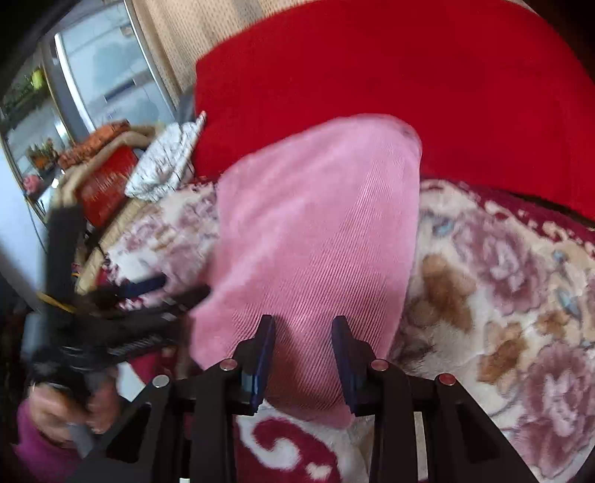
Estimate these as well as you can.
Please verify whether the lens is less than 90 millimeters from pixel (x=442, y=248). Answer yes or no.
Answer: No
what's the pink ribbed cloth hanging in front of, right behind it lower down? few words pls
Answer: a floral blanket
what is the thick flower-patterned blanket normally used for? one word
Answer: warmth
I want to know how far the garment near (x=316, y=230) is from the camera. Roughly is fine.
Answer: 155 millimeters
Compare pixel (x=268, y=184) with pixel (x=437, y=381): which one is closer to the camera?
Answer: Pixel (x=437, y=381)
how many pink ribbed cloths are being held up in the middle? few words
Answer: just one
